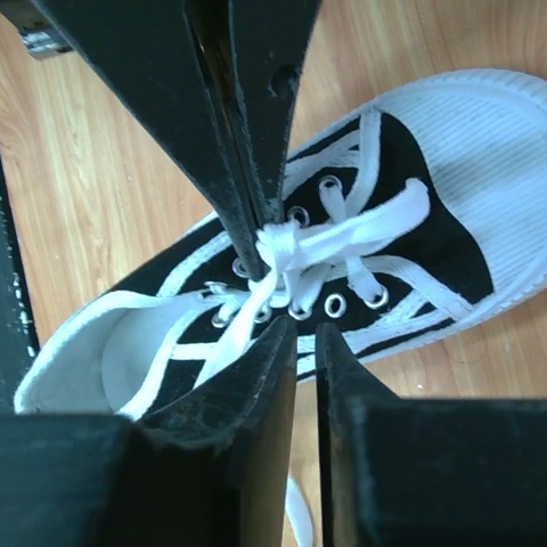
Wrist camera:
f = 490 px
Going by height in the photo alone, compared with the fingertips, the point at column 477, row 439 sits lower.
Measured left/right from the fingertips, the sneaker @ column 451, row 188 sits 47 mm to the right.
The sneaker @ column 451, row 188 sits 158 mm from the camera.
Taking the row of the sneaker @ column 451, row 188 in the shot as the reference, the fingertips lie below it.
